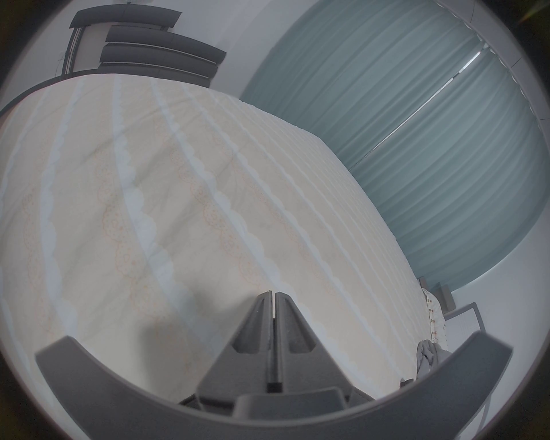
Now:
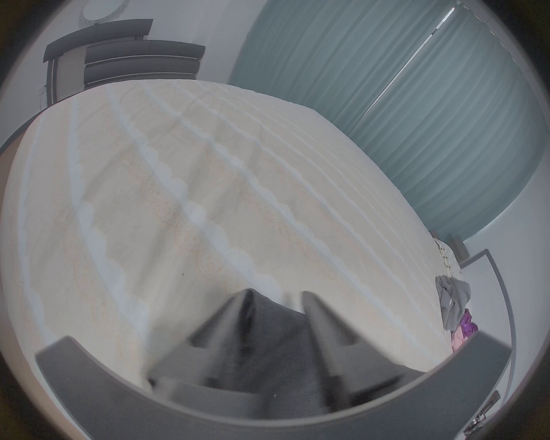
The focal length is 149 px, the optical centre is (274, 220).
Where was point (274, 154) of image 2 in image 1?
[230, 209]
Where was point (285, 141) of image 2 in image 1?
[262, 181]
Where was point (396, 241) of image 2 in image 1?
[385, 322]
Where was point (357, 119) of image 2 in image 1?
[363, 154]
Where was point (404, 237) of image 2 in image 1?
[395, 309]
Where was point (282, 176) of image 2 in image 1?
[227, 255]
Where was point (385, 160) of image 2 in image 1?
[385, 201]
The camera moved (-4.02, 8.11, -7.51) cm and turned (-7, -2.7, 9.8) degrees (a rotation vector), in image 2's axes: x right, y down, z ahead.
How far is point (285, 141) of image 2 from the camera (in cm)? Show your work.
Match in image 1: (262, 181)
Lens distortion: too large to triangulate
Depth ≈ 27.8 cm
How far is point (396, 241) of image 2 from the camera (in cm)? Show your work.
Match in image 1: (385, 322)
Lens distortion: too large to triangulate
Depth ≈ 29.5 cm
